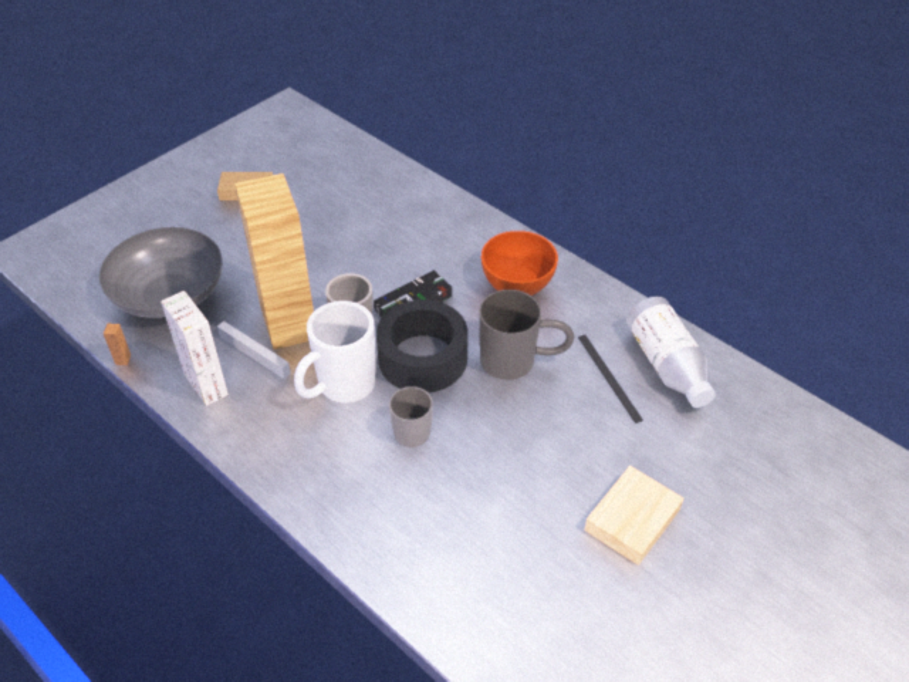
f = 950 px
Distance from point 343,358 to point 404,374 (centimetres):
9cm
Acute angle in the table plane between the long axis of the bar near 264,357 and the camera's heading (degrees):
53°
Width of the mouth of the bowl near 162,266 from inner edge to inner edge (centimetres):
15cm
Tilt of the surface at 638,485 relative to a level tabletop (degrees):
0°
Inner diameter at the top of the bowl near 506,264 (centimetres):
9cm
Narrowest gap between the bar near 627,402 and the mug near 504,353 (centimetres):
4cm
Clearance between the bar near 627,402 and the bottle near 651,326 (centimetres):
4cm
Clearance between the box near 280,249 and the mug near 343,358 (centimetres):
4cm
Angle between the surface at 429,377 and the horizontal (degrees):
90°
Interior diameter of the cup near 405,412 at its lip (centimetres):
4cm
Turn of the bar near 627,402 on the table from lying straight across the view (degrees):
68°
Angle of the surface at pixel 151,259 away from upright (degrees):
57°
